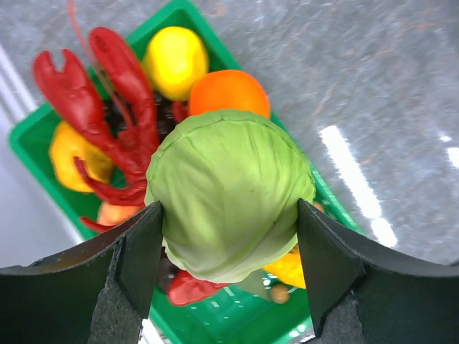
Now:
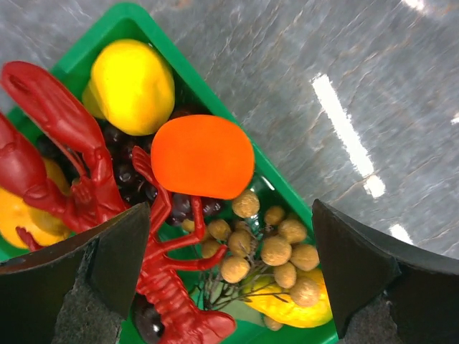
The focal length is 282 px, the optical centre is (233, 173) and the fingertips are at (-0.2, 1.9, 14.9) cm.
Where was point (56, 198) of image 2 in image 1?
[108, 136]
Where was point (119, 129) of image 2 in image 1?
[162, 95]
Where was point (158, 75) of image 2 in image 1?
[198, 51]
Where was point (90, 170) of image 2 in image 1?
[137, 119]
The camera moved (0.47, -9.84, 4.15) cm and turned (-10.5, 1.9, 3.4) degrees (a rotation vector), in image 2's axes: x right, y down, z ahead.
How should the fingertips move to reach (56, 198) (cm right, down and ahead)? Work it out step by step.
Match in image 1: (108, 136)
Lens distortion: small
Corrected for the turn = (108, 136) rotated by (10.5, -1.9, -3.4) degrees = (88, 89)
Shift in y = 89 - 198 = -109 px
Pixels from centre = 89 - 173 = -84 px
Depth = (focal length * move down - pixels from centre * move ahead) / shift = (282 * (-9.84) - (-84) * 4.15) / (-109) = (-2774.88 - (-348.6)) / (-109) = -2426.28 / (-109) = 22.3 cm
Right of the camera ~ -14.2 cm
Down from the camera ~ 2.0 cm
Offset = (right, down, depth) - fingertips = (-14.2, 2.0, 22.3) - (-0.2, 1.9, 14.9) = (-14.0, 0.1, 7.4) cm
Is that point where the fingertips would close? no
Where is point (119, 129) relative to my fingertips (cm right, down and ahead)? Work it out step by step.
Match in image 1: (162, 95)
Lens distortion: small
Corrected for the turn = (162, 95) rotated by (10.5, -1.9, -3.4) degrees = (140, 40)
Shift in y = 40 - 129 = -89 px
Pixels from centre = 40 - 173 = -133 px
Depth = (focal length * move down - pixels from centre * move ahead) / shift = (282 * (-9.84) - (-133) * 4.15) / (-89) = (-2774.88 - (-551.95)) / (-89) = -2222.93 / (-89) = 25.0 cm
Right of the camera = (x - centre x) * depth / focal length = (119 - 233) * 25.0 / 282 = -10.1 cm
Down from the camera = (y - centre y) * depth / focal length = (129 - 173) * 25.0 / 282 = -3.9 cm
Offset = (right, down, depth) - fingertips = (-10.1, -3.9, 25.0) - (-0.2, 1.9, 14.9) = (-9.9, -5.8, 10.1) cm
Is that point where the fingertips would close? no
